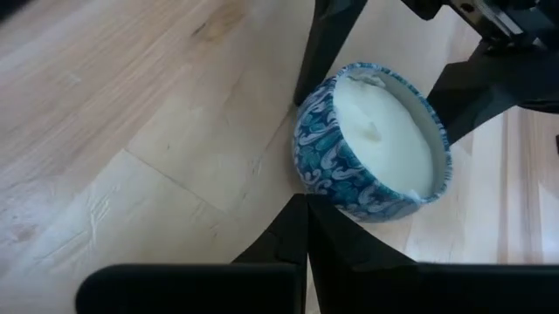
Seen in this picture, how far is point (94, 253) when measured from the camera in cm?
7.7

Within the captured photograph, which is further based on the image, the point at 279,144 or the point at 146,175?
the point at 279,144

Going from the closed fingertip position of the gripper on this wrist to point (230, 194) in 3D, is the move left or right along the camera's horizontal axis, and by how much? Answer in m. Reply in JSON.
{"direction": "left", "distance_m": 0.029}

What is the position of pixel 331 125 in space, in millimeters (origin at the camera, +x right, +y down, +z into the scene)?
(17, -12, 94)

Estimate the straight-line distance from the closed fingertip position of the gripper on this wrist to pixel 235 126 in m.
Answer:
0.045

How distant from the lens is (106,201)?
0.271ft

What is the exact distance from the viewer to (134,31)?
0.111 metres

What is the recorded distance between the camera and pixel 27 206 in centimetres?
7.3

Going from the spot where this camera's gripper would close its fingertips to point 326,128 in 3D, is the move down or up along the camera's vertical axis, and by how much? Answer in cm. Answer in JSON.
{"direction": "up", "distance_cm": 3.0}

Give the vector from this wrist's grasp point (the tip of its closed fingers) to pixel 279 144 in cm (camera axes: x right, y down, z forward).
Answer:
(-1.1, -2.6, 1.6)

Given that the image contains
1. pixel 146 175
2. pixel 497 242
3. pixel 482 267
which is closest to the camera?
pixel 482 267

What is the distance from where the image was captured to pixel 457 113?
0.116 m

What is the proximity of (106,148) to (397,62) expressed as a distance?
0.622 ft

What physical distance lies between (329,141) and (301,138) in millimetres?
15

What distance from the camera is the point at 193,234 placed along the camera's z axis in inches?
3.61

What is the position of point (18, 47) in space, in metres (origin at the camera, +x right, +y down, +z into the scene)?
(-0.081, -0.035, 0.087)

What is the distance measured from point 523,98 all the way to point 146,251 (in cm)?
14.4

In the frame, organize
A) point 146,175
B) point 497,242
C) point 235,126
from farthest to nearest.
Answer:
point 497,242
point 235,126
point 146,175

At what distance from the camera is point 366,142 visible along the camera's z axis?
4.10 inches

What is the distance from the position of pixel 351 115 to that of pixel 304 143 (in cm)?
2.1

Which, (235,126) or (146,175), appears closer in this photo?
(146,175)

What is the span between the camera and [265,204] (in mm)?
110

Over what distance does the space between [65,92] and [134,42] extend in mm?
34

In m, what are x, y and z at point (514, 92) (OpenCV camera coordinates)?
(0.089, -0.026, 0.106)

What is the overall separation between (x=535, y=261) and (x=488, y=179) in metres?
0.066

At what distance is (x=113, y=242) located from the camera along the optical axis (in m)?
0.080

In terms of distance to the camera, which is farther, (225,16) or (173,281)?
(225,16)
